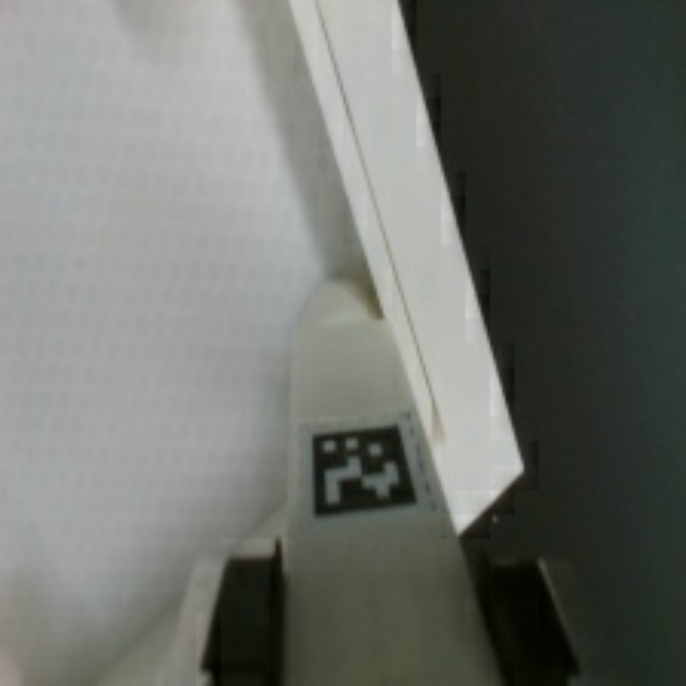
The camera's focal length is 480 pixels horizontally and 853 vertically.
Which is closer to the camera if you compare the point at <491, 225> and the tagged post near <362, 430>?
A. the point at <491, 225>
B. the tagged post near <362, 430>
B.
